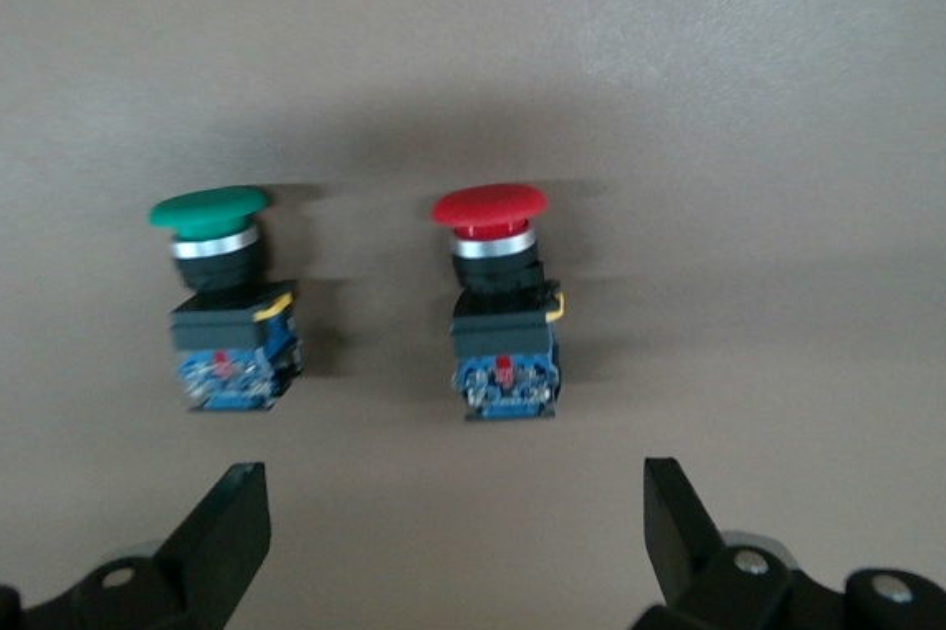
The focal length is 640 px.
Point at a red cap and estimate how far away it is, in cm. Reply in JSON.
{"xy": [485, 212], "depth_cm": 21.0}
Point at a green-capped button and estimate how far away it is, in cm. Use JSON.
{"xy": [202, 215], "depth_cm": 22.0}
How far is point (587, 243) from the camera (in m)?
0.237
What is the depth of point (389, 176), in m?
0.239
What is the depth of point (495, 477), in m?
0.265
